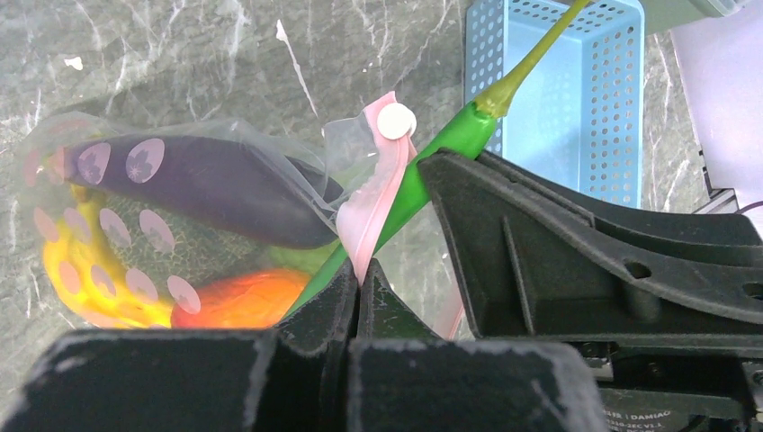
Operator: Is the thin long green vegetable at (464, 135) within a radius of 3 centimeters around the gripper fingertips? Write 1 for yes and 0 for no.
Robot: 0
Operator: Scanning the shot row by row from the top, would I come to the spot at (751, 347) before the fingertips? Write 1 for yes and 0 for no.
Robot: 0
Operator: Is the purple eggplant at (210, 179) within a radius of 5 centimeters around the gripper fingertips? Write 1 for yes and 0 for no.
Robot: 0
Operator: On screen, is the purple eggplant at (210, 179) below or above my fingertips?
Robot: above
